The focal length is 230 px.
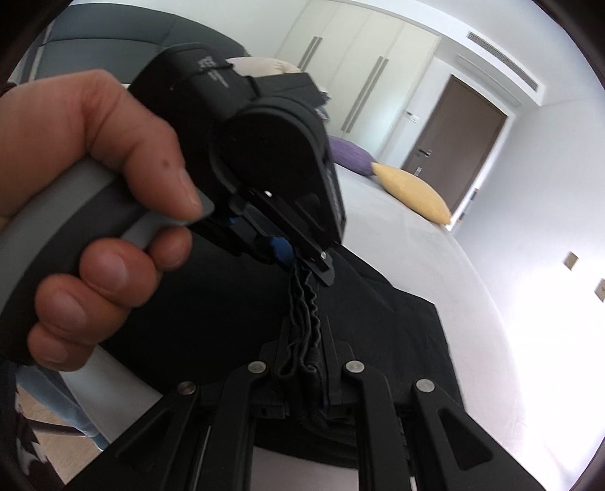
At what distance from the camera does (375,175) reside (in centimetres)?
105.8

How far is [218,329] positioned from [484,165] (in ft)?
12.56

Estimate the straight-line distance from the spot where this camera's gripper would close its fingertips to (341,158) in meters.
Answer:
1.12

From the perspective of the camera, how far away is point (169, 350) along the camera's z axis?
0.13 meters

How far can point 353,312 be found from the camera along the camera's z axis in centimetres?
21.1

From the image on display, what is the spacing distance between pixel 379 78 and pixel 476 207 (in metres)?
2.05

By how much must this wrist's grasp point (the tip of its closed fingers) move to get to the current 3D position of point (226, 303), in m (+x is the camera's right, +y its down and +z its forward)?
(-0.059, -0.005, 0.042)

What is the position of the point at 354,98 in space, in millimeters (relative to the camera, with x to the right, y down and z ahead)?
(664, -2069, 2394)

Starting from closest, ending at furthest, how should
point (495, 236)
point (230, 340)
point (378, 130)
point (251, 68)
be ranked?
point (230, 340) < point (251, 68) < point (495, 236) < point (378, 130)

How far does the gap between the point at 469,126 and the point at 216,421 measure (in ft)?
12.32

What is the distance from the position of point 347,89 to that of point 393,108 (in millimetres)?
635

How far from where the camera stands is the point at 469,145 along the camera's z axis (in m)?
2.38

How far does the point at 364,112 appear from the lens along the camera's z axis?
2.47 metres

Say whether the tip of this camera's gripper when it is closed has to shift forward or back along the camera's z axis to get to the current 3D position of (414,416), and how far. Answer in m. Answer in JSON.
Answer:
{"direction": "back", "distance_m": 0.073}

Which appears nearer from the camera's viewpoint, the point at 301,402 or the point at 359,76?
the point at 301,402

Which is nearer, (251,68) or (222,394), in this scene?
(222,394)

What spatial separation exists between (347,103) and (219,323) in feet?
10.34

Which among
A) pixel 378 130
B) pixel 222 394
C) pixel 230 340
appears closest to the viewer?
pixel 222 394

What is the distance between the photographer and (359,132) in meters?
2.64

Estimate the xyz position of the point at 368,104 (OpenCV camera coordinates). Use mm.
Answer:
(846, -1991, 2397)

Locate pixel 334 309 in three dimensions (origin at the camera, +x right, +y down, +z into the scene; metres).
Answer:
(0.029, 0.043, 0.204)

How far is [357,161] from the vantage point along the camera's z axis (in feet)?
3.46

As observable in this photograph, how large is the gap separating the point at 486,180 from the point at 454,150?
24.57 inches

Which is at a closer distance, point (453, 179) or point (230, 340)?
point (230, 340)

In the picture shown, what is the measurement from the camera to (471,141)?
7.642 feet

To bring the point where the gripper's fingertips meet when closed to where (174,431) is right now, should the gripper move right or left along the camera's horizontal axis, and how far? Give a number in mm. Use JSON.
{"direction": "left", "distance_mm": 36}

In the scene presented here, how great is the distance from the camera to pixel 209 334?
14.8cm
